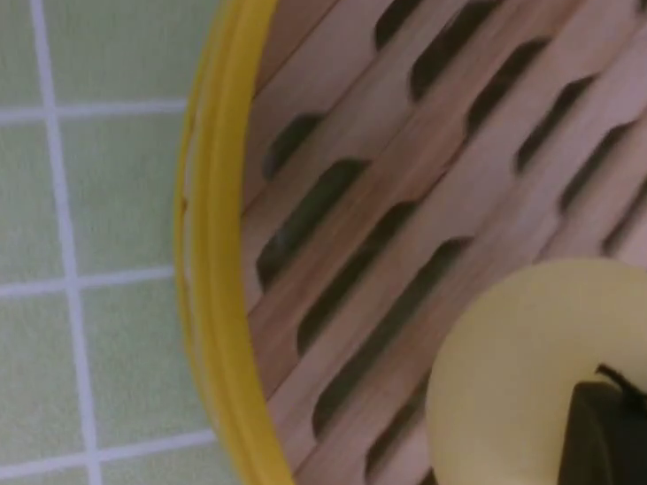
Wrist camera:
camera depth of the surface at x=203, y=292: 13.0 cm
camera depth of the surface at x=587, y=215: 18.2 cm
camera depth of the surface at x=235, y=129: 13.3 cm
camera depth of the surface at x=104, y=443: 18.6 cm
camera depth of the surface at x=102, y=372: 18.7 cm
